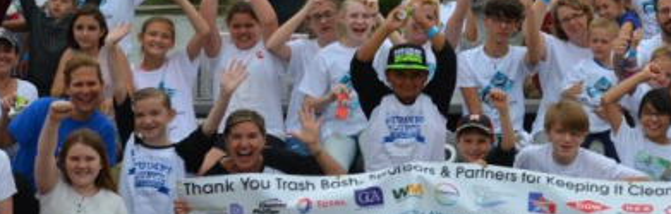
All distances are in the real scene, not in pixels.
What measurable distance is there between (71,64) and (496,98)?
8.27ft

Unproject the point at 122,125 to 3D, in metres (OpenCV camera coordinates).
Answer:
(-1.35, 0.12, 9.11)

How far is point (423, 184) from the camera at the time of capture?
8.21m

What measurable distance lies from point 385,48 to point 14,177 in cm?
256

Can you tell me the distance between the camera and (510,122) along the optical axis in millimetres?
8753

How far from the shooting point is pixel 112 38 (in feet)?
29.4

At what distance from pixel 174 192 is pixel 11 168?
0.97 meters

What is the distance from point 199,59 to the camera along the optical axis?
9.97 meters

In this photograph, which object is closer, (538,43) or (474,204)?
(474,204)

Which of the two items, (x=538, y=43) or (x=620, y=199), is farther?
(x=538, y=43)

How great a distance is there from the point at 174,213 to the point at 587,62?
10.7 ft

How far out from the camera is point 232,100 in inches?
376

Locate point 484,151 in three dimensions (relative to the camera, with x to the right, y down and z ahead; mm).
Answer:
(876, 262, 8514)

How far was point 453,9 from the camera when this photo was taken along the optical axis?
10836 millimetres

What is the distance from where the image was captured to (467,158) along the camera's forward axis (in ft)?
27.8

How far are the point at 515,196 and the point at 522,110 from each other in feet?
5.73

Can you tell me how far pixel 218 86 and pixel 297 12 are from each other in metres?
1.06

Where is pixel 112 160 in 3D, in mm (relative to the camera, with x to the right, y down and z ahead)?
(-1356, 324, 8719)

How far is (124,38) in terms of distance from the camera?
10030mm

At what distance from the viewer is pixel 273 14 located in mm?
9888
